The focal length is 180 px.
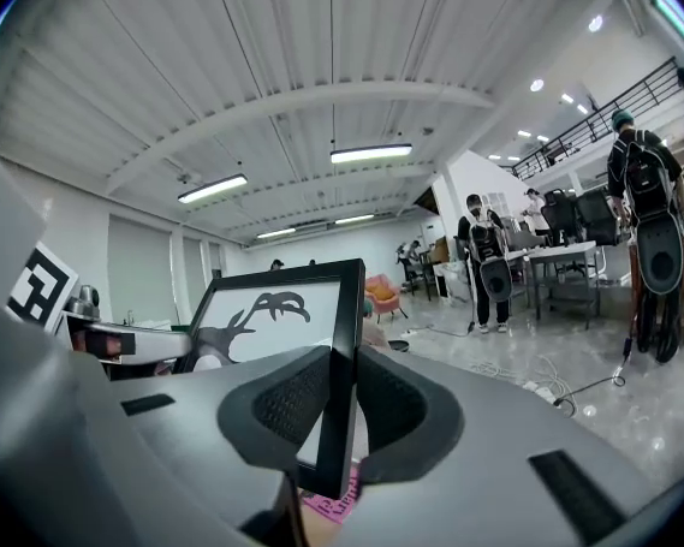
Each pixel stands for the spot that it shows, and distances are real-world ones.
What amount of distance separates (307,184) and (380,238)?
2.51 metres

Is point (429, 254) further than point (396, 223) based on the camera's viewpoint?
No

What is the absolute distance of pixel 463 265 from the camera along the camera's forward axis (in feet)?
9.01

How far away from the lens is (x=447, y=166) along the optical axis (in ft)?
8.35

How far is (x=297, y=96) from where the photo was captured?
1.16 meters

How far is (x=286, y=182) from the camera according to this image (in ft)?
9.44

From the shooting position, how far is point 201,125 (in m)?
1.16

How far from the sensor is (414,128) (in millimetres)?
1927

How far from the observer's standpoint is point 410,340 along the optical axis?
6.617ft

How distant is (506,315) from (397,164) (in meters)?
2.86

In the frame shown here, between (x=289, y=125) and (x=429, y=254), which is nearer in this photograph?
(x=289, y=125)

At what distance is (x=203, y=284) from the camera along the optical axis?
384.5 cm

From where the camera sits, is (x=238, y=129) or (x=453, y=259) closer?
(x=238, y=129)

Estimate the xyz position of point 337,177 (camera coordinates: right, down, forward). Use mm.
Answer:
(-87, -1679, 2947)

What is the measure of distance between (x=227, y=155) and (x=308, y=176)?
1340mm

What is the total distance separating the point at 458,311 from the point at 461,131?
266.8 cm

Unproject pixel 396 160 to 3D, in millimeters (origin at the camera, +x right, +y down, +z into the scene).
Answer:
(925, -1929, 2734)

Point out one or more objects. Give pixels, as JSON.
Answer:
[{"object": "pink card", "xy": [333, 506]}]
